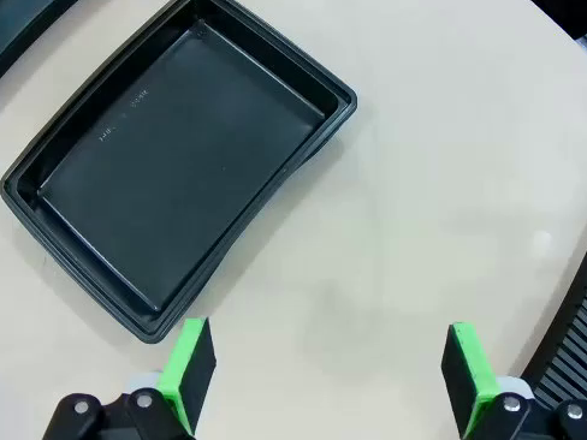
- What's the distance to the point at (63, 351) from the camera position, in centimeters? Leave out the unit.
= 24.2
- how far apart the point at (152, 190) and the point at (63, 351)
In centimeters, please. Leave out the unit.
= 12.1
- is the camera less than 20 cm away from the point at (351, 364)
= no
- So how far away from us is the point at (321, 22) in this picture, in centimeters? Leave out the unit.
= 28.6
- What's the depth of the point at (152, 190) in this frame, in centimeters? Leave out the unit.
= 26.0
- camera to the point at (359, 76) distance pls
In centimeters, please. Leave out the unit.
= 28.3
